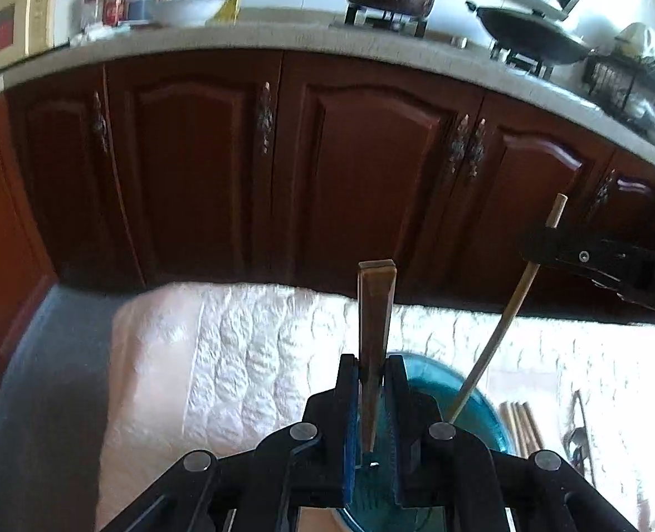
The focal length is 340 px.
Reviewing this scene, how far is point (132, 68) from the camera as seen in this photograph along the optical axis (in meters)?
0.543

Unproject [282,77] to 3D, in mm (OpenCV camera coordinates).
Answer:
(-94, -359, 584)

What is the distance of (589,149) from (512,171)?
0.223m

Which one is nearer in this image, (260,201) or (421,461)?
(421,461)

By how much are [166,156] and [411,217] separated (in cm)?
58.5

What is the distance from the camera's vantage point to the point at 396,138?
660mm

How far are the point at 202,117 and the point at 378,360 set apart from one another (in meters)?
0.683

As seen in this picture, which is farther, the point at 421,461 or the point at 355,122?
the point at 355,122

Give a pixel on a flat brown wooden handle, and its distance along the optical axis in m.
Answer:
(374, 333), 0.105 m

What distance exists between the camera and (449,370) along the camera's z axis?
0.196m

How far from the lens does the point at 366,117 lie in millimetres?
634

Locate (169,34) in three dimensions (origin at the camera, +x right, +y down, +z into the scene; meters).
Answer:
(-0.315, -0.441, 0.496)

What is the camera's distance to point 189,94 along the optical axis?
23.47 inches

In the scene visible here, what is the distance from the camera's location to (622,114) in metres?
0.790

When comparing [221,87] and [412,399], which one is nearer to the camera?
[412,399]

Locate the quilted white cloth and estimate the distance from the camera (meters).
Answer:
[240,361], 0.292 meters

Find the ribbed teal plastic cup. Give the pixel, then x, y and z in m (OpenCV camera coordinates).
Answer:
(477,416), at (0.095, 0.097, 0.190)

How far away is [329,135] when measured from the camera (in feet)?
2.173

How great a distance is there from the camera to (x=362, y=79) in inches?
22.90

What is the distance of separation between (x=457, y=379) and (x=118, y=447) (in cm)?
28.2
